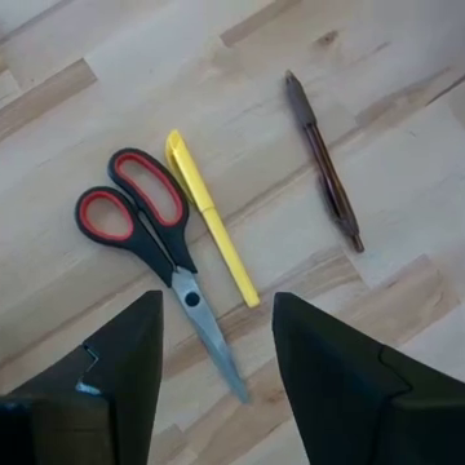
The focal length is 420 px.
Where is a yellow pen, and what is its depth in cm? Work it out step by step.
Pixel: (212, 221)
Edge pixels: (168, 136), (253, 307)
Size in pixels = sqrt((253 - 168)^2 + (307 - 136)^2) = 191 px
True size ≈ 13.6 cm
Depth = focal length * true size / size in pixels = 420 * 13.6 / 191 = 29.9 cm
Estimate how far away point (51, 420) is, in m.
0.037
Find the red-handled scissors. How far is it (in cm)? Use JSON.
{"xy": [151, 233], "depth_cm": 29.8}
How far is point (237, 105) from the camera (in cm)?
31.1
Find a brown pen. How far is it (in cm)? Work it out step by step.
Pixel: (324, 164)
Edge pixels: (288, 71), (355, 250)
Size in pixels = sqrt((355 - 288)^2 + (250 - 71)^2) = 191 px
True size ≈ 14.0 cm
Depth = focal length * true size / size in pixels = 420 * 14.0 / 191 = 30.8 cm
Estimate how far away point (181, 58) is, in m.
0.316
